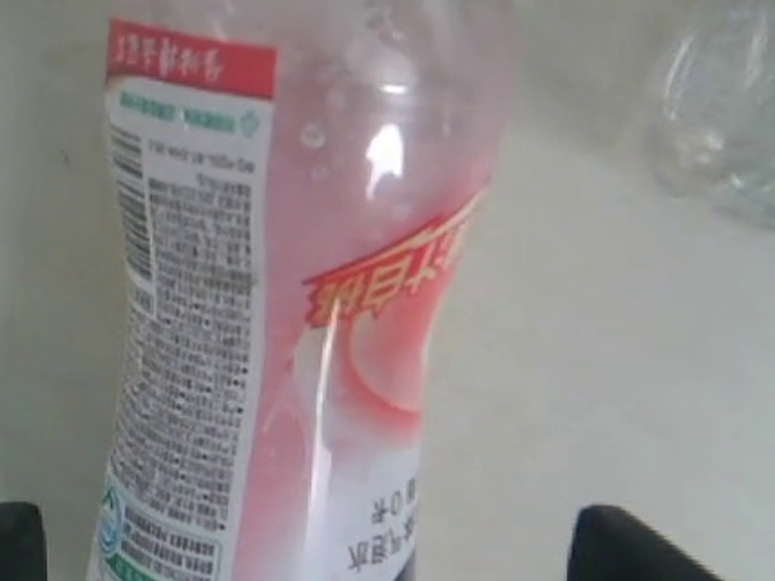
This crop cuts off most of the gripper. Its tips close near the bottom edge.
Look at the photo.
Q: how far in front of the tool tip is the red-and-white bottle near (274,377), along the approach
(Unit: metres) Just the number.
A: 0.025
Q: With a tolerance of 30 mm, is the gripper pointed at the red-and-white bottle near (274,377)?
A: Yes
